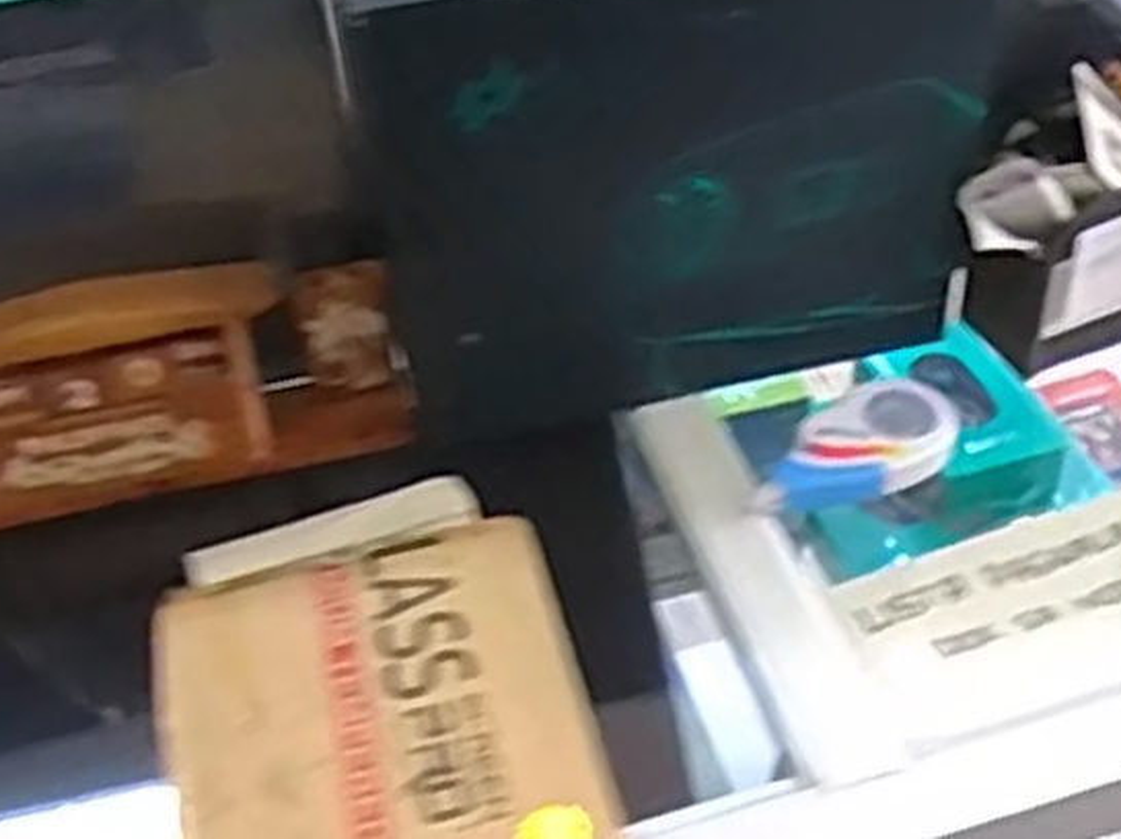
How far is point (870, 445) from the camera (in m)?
0.56
